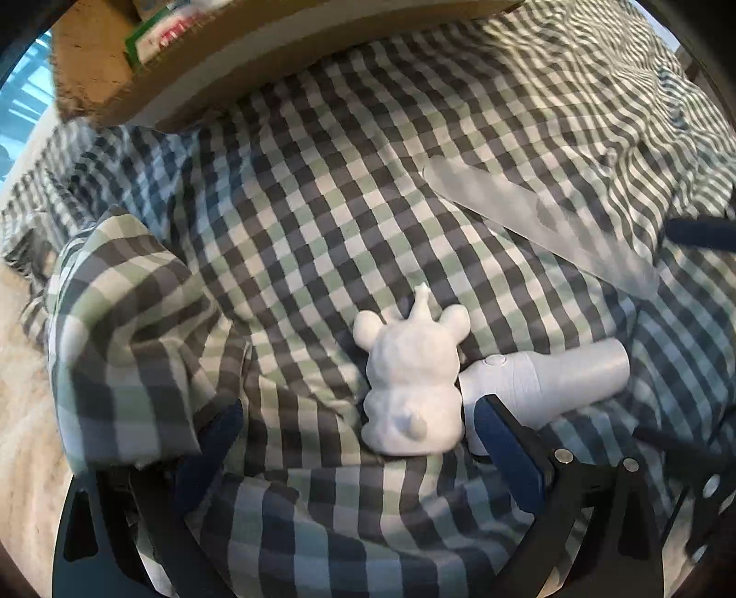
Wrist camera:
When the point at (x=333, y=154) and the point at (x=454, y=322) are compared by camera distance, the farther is the point at (x=333, y=154).
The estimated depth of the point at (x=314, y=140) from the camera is 15.5 centimeters.
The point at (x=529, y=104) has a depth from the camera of 13.7 centimeters.
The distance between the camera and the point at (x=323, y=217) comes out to 15.4 centimeters.
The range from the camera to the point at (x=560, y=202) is 13.9 centimeters.
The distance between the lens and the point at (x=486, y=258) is 14.0 centimeters.
